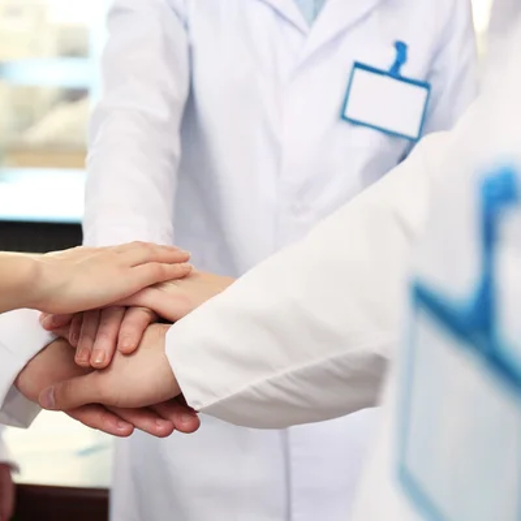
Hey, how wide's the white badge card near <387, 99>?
10.0 centimeters.
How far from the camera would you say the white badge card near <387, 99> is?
189.3 centimeters.
